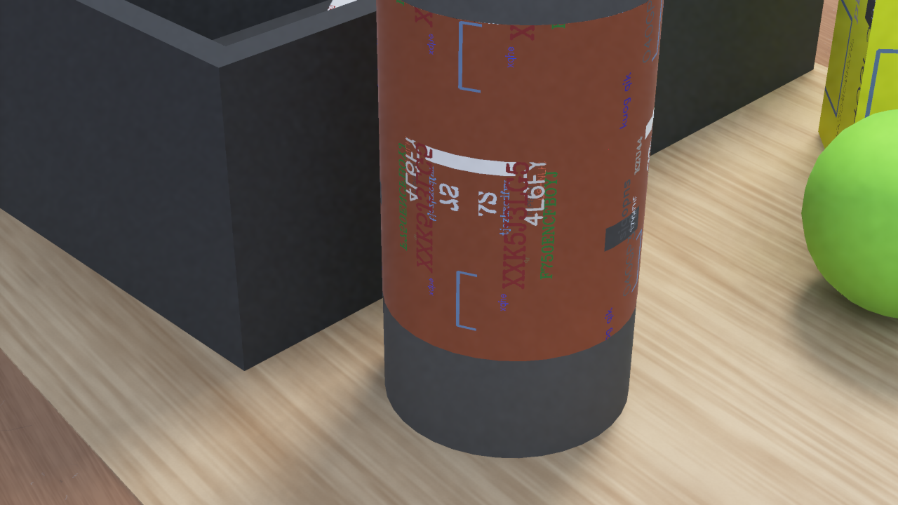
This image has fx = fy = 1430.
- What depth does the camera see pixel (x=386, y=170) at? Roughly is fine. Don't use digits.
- eighteen inches
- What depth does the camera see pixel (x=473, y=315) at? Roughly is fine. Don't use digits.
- eighteen inches
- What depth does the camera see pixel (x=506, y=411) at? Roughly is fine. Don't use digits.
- eighteen inches
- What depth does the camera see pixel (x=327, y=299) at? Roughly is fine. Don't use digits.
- twenty-one inches
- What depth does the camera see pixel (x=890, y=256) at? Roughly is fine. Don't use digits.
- twenty inches
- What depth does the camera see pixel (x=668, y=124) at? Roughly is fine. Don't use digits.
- twenty-six inches
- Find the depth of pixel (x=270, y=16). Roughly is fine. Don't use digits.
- thirty-one inches
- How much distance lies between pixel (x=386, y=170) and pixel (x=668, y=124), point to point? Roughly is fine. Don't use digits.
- ten inches
